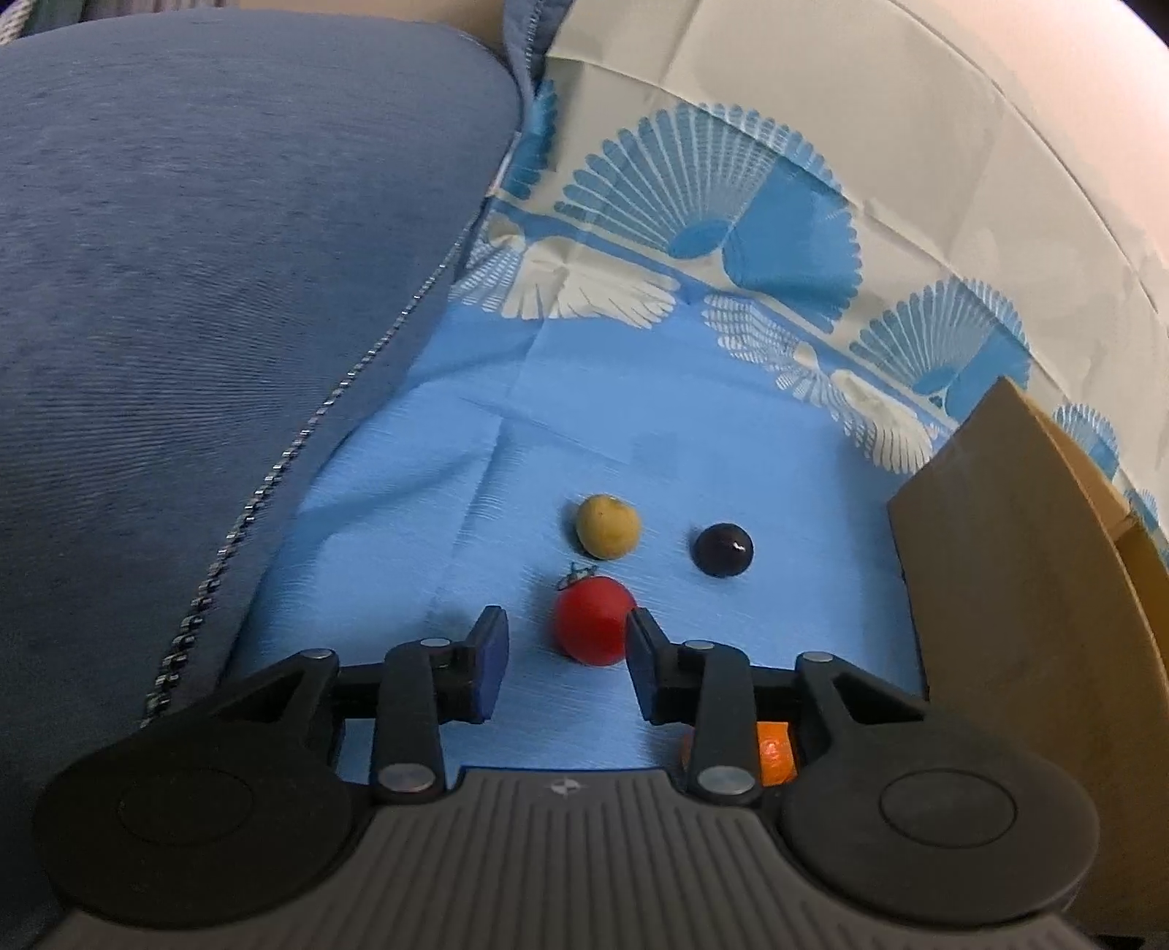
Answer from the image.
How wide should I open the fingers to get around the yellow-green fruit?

0.028 m

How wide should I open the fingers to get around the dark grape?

0.030 m

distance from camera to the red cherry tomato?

0.181 m

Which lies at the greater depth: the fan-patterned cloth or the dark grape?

the fan-patterned cloth

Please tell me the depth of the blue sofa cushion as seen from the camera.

0.079 m

